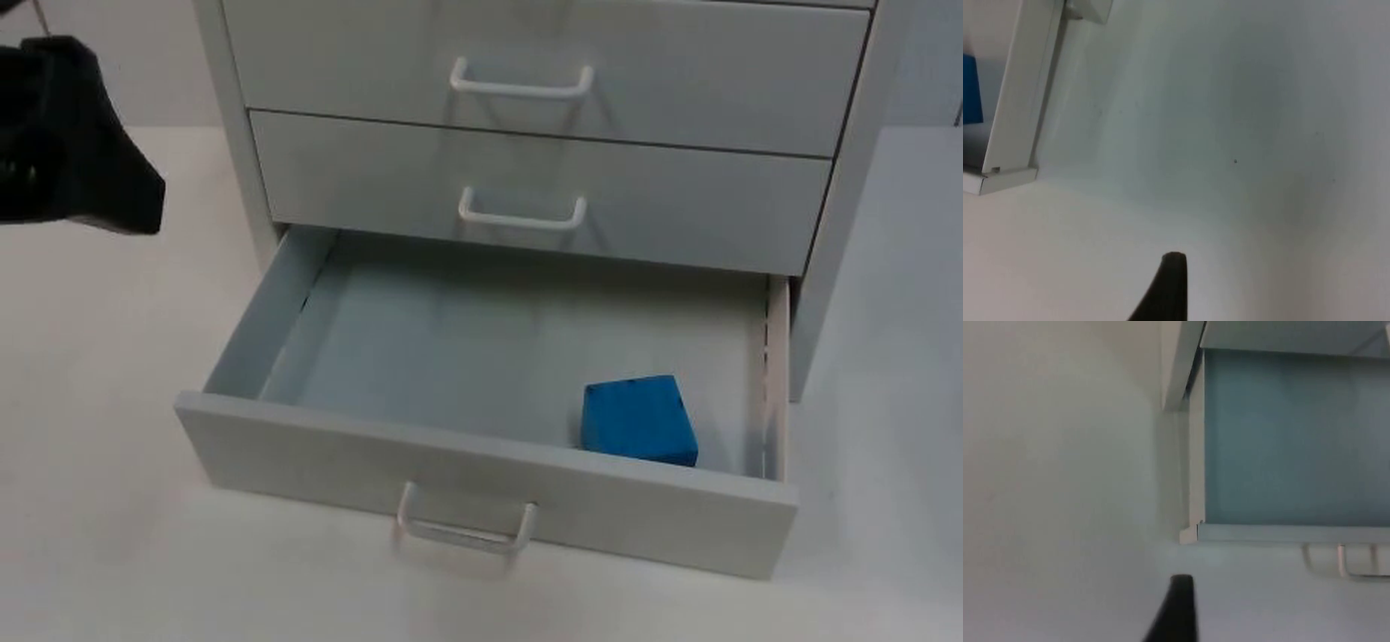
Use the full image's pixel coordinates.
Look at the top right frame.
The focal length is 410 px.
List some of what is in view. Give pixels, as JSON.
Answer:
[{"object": "blue block", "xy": [970, 90]}]

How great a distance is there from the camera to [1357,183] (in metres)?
0.302

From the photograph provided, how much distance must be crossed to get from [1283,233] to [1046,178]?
186mm

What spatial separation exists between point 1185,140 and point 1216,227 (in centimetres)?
7.1

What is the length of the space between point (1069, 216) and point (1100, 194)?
0.030m

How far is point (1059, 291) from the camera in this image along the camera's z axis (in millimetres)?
314

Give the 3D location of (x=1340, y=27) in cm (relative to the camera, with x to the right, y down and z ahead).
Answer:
(12.4, -10.9, 31.0)

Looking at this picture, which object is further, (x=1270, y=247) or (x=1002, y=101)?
(x=1270, y=247)

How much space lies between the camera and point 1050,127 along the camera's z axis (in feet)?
1.061

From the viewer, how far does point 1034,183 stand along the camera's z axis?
1.057 ft

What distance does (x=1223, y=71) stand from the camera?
0.315 m

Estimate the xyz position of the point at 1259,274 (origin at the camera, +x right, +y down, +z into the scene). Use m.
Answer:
(0.062, 0.075, 0.303)

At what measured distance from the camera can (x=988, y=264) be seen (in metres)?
0.320

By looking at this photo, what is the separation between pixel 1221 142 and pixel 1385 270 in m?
0.150

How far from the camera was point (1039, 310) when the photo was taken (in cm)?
31.5

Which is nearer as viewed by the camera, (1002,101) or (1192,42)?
(1002,101)

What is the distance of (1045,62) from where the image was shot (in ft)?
0.975
